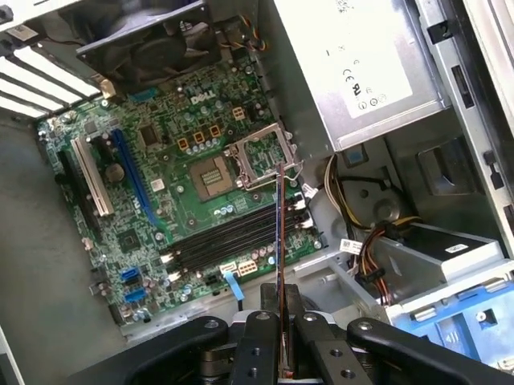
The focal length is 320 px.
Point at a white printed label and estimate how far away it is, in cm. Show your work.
Pixel: (372, 75)
Edges: (335, 60), (395, 49)
Size in the image = √((395 - 335)² + (60 - 49)²) = 61 px
True size ≈ 3.9 cm
Depth = focal length × true size / size in the image = 320 × 3.9 / 61 = 20.5 cm
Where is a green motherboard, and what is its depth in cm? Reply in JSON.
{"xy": [170, 220], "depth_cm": 34.7}
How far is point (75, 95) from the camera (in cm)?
32.2
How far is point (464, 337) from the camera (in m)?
0.201
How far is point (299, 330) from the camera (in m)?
0.109
